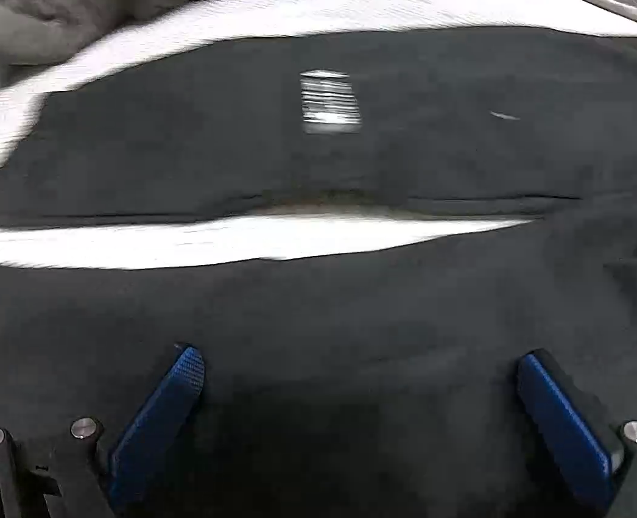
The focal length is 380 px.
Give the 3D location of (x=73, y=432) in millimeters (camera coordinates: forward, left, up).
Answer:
(66, 58, -39)

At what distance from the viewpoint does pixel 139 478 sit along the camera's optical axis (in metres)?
0.07

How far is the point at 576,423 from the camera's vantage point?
64mm

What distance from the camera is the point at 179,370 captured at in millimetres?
97

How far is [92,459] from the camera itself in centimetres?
6.0

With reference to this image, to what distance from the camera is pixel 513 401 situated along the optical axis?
0.10m

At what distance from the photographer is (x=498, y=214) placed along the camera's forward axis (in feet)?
0.54

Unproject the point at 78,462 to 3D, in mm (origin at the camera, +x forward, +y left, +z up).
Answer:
(58, 52, -42)

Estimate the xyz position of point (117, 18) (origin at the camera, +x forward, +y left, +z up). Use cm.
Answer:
(38.9, 29.4, 33.0)

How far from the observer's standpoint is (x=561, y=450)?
68mm

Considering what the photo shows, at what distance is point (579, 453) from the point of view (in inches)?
2.36

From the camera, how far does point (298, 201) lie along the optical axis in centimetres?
18.3

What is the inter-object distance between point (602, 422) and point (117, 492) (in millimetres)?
105
